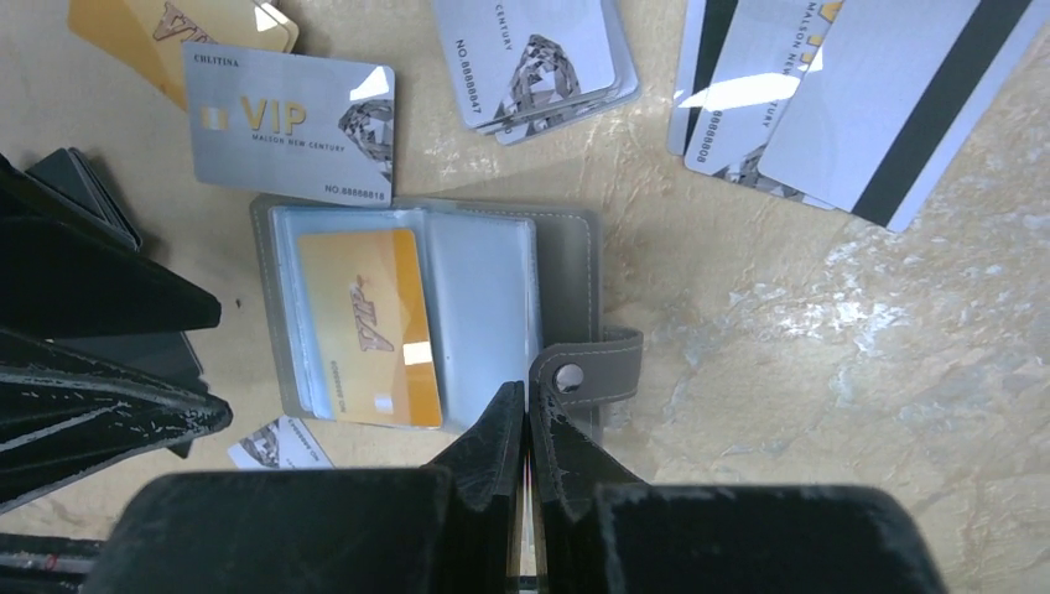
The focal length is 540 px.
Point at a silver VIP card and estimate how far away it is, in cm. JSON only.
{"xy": [290, 111], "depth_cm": 20.8}
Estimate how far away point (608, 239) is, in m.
0.205
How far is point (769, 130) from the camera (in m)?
0.180
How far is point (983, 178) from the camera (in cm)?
17.1
